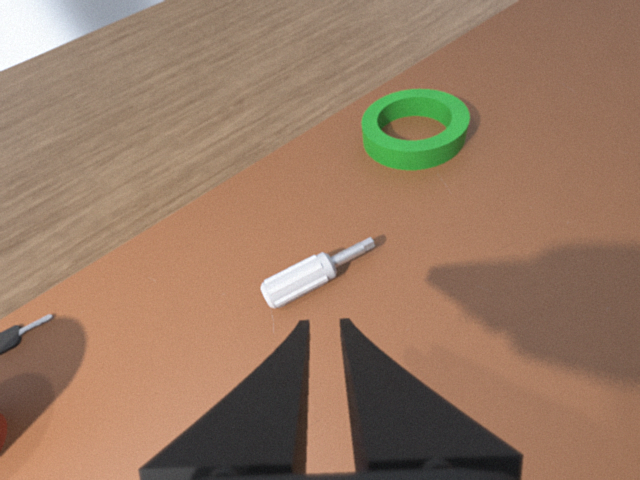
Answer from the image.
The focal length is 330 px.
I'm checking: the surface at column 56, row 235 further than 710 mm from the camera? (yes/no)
Yes
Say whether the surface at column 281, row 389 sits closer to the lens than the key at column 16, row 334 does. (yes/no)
Yes
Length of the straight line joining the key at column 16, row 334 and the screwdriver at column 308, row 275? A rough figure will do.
Straight line: 270 mm.
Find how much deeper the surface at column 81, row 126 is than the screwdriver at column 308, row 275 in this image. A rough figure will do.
About 1962 mm further away.
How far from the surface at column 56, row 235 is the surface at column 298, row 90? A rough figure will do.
Around 1492 mm.
